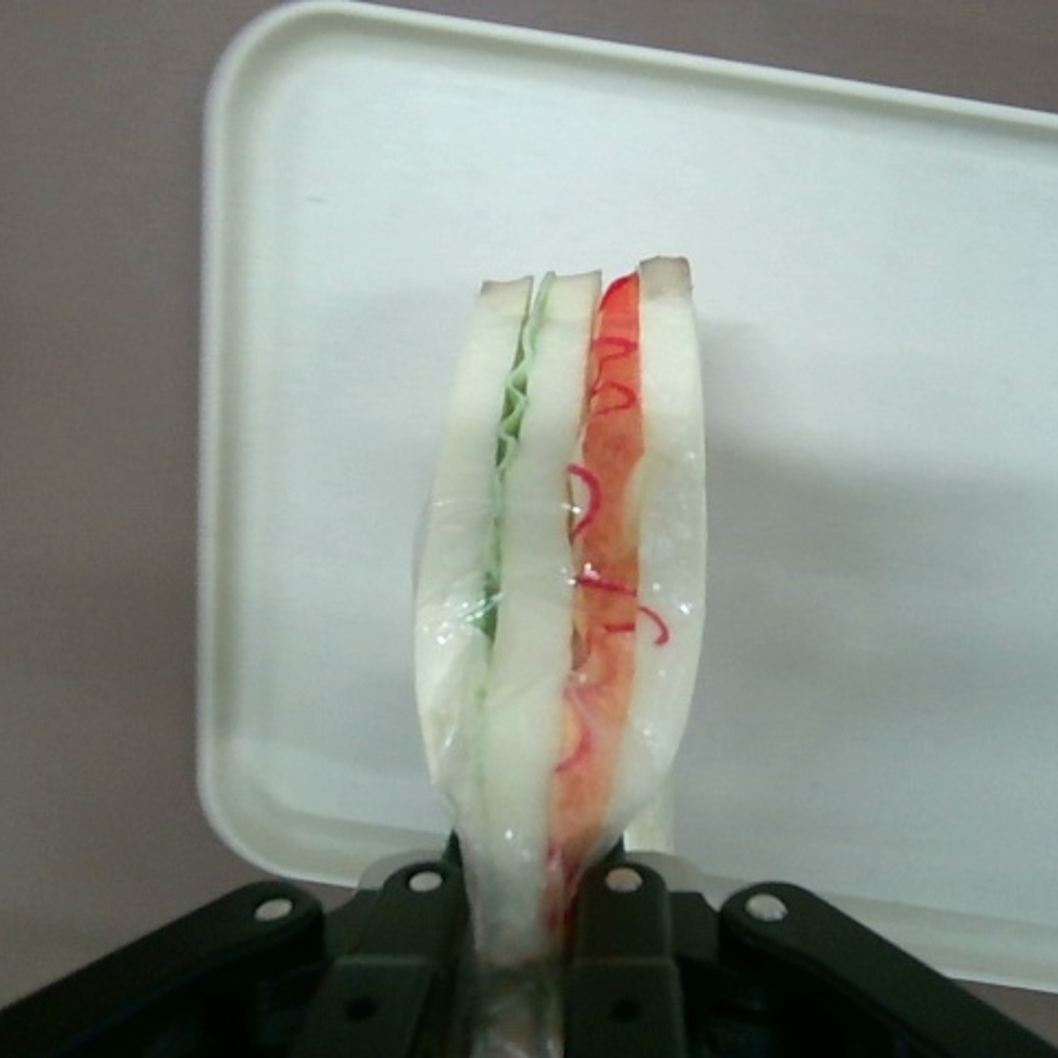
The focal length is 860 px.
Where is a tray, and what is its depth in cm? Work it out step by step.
Location: (1008, 441)
Opposite edges: (709, 874), (828, 80)
Size in the image = sqrt((828 - 709)**2 + (874 - 80)**2) = 803 px
Real size ~ 24.8 cm
Distance from the camera = focal length * real size / size in the image = 860 * 24.8 / 803 = 26.6 cm
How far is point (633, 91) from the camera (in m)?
0.23
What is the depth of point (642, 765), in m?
0.13
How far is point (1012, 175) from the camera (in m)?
0.23
